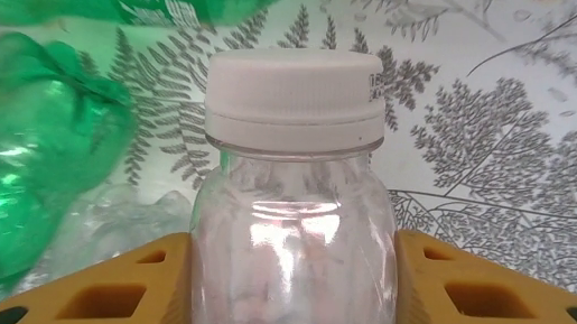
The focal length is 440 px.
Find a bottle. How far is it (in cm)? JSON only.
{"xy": [294, 227], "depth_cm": 7.9}
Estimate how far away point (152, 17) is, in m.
0.15
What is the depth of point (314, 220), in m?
0.08
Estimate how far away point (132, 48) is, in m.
0.19
